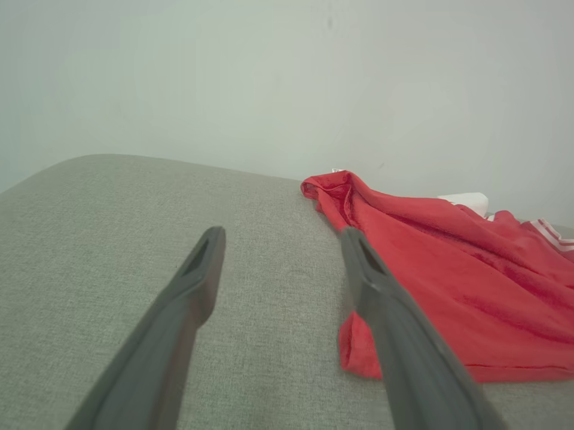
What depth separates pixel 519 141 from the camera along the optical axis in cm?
65.7

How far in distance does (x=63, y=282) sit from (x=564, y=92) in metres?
0.909

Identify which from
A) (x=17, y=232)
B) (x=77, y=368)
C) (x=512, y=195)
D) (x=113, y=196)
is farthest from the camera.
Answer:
(x=512, y=195)

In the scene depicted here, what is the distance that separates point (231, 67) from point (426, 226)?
47.1 centimetres

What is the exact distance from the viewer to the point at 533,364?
22.0 centimetres

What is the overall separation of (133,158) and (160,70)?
0.222 m

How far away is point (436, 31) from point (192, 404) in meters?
0.694

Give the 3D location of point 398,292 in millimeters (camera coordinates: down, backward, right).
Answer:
(21, -78, 30)

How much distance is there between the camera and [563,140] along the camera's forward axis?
657mm

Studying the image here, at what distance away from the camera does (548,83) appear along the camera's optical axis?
0.606 meters

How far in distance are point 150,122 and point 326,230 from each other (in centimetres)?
48.6

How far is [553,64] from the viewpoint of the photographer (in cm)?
59.1

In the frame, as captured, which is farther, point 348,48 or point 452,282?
point 348,48

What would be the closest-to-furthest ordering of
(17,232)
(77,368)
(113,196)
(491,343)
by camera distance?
(77,368)
(491,343)
(17,232)
(113,196)

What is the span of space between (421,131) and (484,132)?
138 mm

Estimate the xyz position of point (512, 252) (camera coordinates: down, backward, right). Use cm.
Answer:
(3.9, -30.2, 23.2)

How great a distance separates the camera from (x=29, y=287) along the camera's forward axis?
0.212 meters

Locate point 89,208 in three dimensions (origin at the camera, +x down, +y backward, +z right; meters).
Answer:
(-0.008, -0.312, -0.219)

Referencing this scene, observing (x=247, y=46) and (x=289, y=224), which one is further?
(x=247, y=46)

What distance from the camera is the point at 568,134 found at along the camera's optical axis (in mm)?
653

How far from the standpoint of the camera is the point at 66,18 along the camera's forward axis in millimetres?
527

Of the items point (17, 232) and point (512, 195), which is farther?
point (512, 195)

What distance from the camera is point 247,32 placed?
55.1 centimetres
